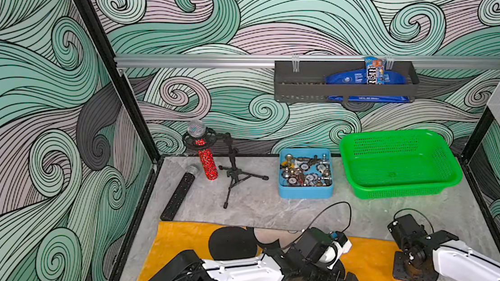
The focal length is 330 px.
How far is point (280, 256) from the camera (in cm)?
68.1
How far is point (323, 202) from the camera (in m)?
1.10
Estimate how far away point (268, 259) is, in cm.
64.3
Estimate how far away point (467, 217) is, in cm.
106.8
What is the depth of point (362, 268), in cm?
93.8
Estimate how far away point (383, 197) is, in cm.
109.2
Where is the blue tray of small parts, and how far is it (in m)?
(307, 173), 1.174 m
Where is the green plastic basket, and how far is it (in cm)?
(418, 164), 120.5 cm
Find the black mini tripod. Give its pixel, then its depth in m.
(235, 174), 1.093 m
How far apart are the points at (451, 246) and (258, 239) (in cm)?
55.4
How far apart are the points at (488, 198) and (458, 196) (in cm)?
12.8
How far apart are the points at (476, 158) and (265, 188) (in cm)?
79.5
